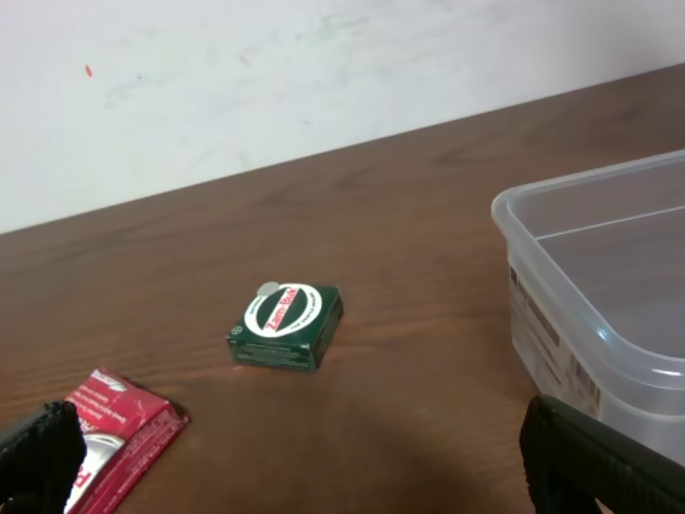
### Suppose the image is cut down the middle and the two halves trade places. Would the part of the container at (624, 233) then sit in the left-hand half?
yes

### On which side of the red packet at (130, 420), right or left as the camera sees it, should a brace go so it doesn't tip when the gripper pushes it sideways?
left

